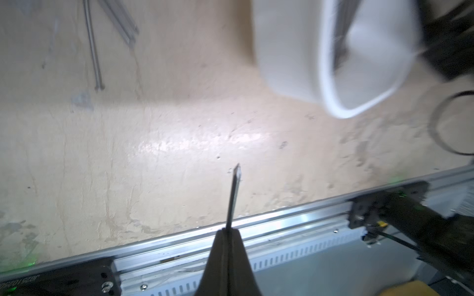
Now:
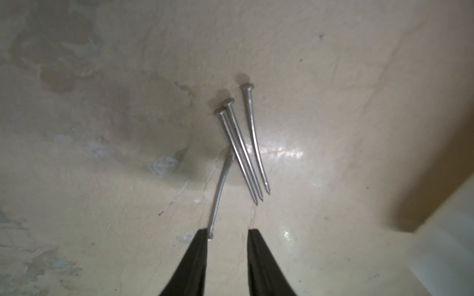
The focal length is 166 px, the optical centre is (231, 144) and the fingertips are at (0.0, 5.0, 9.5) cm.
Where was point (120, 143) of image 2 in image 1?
out of view
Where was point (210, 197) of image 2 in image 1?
[85, 39]
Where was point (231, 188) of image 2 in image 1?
[102, 28]
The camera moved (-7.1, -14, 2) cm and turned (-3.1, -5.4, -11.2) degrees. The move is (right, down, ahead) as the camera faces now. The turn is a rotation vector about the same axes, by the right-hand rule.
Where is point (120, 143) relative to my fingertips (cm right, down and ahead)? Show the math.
Same point in image 1: out of view, so can't triangulate
Depth by eye ~ 9.3 cm
Right of the camera = (x - centre x) * depth / focal length = (120 - 231) * 9.3 / 166 = -6.2 cm
Down from the camera = (y - centre y) * depth / focal length = (143 - 144) * 9.3 / 166 = -0.1 cm
Offset = (right, down, depth) - fingertips = (-6.2, -0.1, 9.3) - (0.0, 5.0, 9.5) = (-6.2, -5.1, -0.2) cm
Between the fingers? no
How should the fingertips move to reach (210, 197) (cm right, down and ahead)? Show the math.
Same point in image 1: (85, 39)
Lens distortion: small
Without the rotation = (85, 39) rotated by (3.1, 5.4, 11.2) degrees = (128, 9)
Disparity in y = 9 - 197 = -188 px
Pixels from centre = 9 - 144 = -135 px
Depth = (focal length * move down - pixels from centre * move ahead) / disparity = (166 * (-14) - (-135) * 2) / (-188) = (-2324 - (-270)) / (-188) = -2054 / (-188) = 10.9 cm
Right of the camera ~ -1.4 cm
Down from the camera ~ 3.2 cm
Offset = (right, down, depth) - fingertips = (-1.4, 3.2, 10.9) - (0.0, 5.0, 9.5) = (-1.4, -1.8, 1.4) cm
Between the fingers? no
